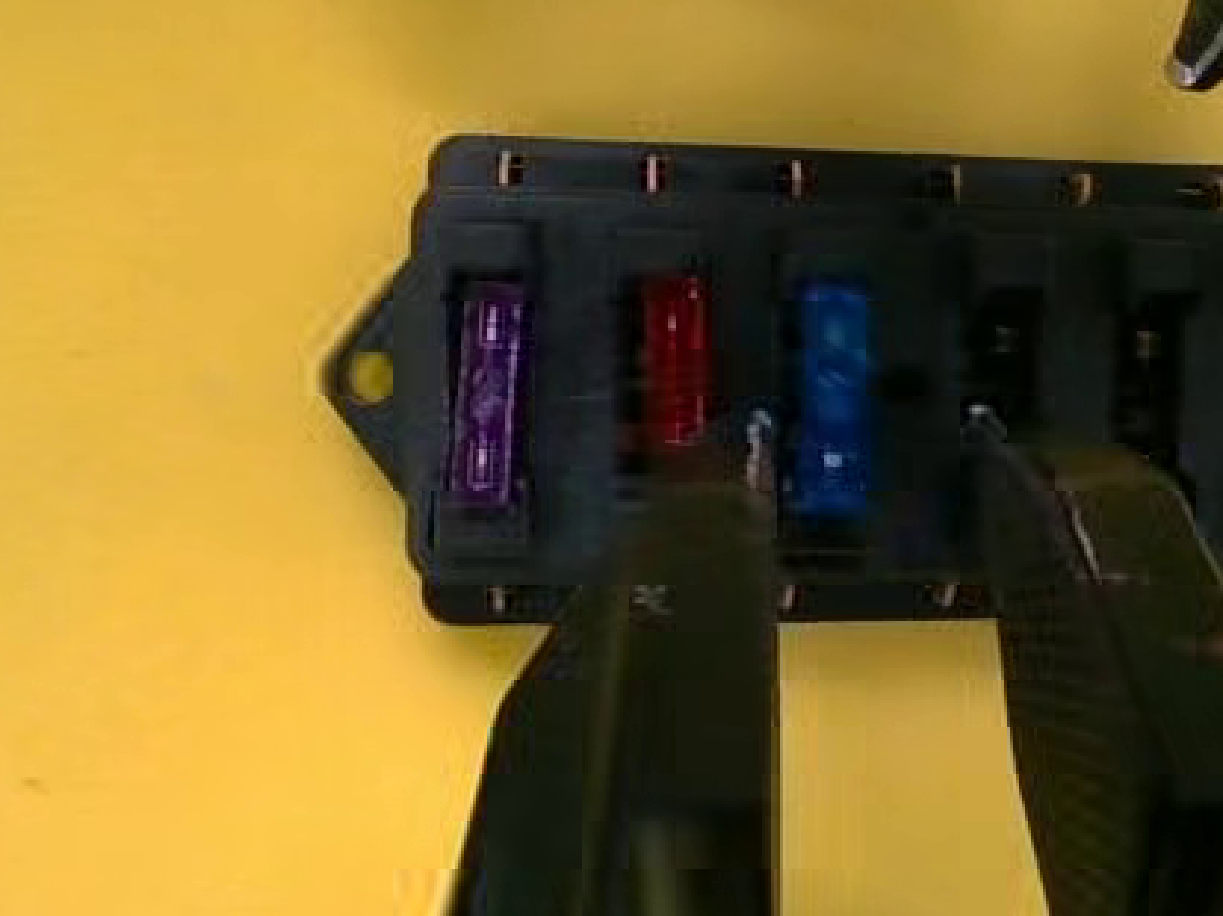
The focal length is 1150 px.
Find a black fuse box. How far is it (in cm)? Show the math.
Pixel: (598, 302)
Endpoints: (833, 618), (839, 151)
Size in the image = sqrt((839 - 833)^2 + (618 - 151)^2) = 467 px
True size ≈ 5.2 cm
Depth = focal length * true size / size in the image = 1150 * 5.2 / 467 = 12.8 cm
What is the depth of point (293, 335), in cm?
12.8
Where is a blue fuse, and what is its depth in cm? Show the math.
Pixel: (834, 305)
Endpoints: (830, 282), (830, 515)
Size in the image = 515 - 282 = 233 px
True size ≈ 2.5 cm
Depth = focal length * true size / size in the image = 1150 * 2.5 / 233 = 12.3 cm
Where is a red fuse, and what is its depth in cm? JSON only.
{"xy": [675, 370], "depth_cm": 12.0}
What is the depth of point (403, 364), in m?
0.122
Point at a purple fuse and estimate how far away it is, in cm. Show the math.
Pixel: (491, 350)
Endpoints: (481, 507), (493, 283)
Size in the image = sqrt((493 - 481)^2 + (507 - 283)^2) = 224 px
True size ≈ 2.3 cm
Depth = focal length * true size / size in the image = 1150 * 2.3 / 224 = 11.8 cm
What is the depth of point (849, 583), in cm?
12.4
